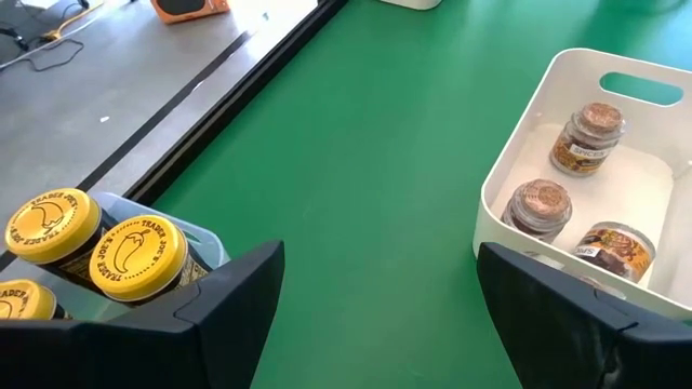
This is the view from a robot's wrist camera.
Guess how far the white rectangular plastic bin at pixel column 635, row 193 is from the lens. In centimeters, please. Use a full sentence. From the viewpoint of this photo, the white rectangular plastic bin at pixel column 635, row 193 is 30.0 centimeters away.
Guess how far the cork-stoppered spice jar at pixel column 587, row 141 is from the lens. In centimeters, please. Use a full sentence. From the viewpoint of this photo, the cork-stoppered spice jar at pixel column 587, row 141 is 28.3 centimeters away.
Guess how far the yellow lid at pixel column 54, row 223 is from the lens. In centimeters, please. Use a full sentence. From the viewpoint of this photo, the yellow lid at pixel column 54, row 223 is 21.2 centimeters away.
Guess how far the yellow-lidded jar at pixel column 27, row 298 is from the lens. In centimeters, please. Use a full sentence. From the viewpoint of this photo, the yellow-lidded jar at pixel column 27, row 298 is 18.9 centimeters away.
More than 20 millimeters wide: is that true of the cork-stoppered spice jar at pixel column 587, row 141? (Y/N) Y.
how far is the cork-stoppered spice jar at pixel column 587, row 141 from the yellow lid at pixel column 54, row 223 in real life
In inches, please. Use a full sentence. The Euclidean distance from the yellow lid at pixel column 54, row 223 to the cork-stoppered spice jar at pixel column 587, row 141 measures 15.2 inches.
